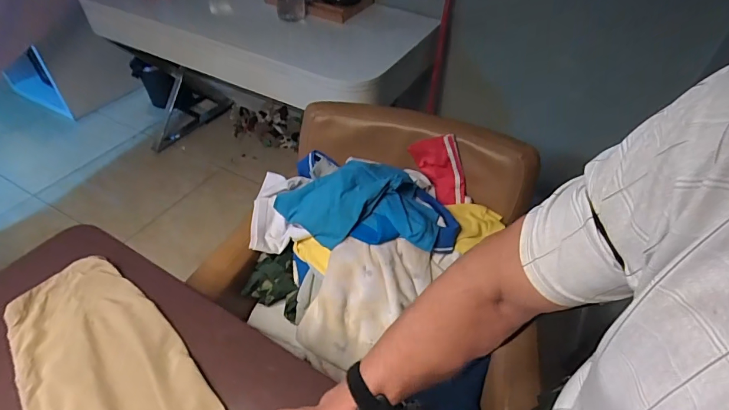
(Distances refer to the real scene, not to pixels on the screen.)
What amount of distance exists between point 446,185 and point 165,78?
1.862 meters

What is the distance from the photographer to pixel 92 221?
186.9 centimetres

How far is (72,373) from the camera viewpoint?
0.575m

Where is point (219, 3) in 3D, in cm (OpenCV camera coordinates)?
(-74.4, -103.4, 211.8)

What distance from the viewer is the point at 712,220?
8.60 inches

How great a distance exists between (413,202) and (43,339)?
69.9cm

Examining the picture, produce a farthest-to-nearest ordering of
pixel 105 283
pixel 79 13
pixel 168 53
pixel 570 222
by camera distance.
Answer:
pixel 79 13 → pixel 168 53 → pixel 105 283 → pixel 570 222

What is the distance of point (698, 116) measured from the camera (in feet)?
0.735

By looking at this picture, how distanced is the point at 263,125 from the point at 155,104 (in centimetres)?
71.0

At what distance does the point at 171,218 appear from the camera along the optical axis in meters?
1.804

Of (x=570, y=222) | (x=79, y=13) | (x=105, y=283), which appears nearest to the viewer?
(x=570, y=222)

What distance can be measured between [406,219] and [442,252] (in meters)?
0.103

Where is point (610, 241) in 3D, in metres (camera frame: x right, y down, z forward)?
(0.167, 0.025, 0.282)

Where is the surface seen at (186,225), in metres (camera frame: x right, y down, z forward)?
(-0.750, 0.086, 1.747)

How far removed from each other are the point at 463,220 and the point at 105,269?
0.718 metres

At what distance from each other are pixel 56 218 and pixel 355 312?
5.319 feet

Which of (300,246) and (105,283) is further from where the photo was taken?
(300,246)

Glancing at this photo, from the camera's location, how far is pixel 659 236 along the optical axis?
0.245 meters

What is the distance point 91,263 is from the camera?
68.0 cm

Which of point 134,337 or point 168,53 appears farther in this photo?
point 168,53

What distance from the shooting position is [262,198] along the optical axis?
100.3 cm

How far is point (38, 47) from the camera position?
209.9 centimetres
